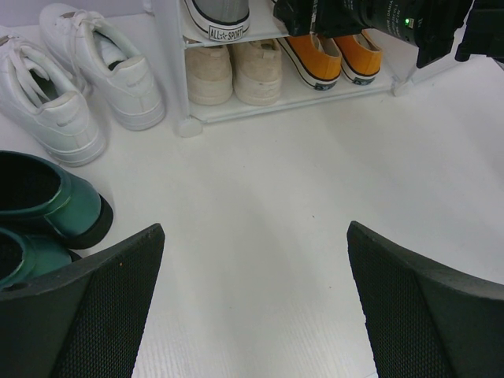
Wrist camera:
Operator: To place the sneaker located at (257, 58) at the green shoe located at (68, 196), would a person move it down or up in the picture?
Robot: down
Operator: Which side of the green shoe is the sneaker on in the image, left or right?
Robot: right
